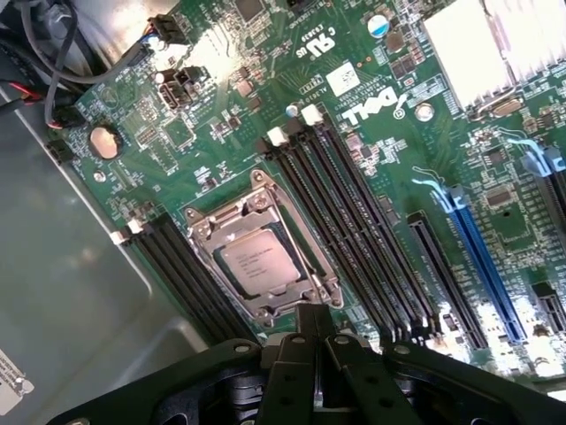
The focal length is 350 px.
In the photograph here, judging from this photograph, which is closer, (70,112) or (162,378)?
(162,378)

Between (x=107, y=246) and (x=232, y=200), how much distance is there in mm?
99

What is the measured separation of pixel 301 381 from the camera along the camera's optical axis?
8.4cm

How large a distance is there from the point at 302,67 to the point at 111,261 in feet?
0.58

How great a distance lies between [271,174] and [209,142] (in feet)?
0.13

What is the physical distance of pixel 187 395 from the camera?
0.281 feet

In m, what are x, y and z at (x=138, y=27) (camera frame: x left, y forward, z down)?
(0.083, 0.199, -0.109)

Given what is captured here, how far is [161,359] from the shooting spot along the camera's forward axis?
242 mm

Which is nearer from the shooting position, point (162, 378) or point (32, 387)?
point (162, 378)

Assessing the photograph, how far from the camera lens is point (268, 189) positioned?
19.7 cm

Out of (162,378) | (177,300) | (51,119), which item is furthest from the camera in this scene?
(177,300)

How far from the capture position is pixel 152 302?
0.25m

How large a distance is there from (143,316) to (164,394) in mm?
178

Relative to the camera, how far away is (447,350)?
19.6 centimetres

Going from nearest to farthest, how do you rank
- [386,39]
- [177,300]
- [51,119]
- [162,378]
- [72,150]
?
1. [162,378]
2. [386,39]
3. [51,119]
4. [72,150]
5. [177,300]

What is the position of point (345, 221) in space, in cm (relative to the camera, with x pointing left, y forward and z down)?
(-3.5, 19.5, 0.3)

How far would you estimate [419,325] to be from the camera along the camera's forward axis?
20.6 centimetres

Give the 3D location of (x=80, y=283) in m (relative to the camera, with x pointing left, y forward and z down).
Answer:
(0.125, 0.214, 0.042)

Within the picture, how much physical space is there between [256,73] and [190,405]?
0.494 ft

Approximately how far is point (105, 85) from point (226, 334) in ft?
0.61

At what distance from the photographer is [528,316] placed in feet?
0.62

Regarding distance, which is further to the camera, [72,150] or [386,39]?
[72,150]

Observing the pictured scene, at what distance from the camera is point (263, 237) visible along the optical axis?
0.680 feet
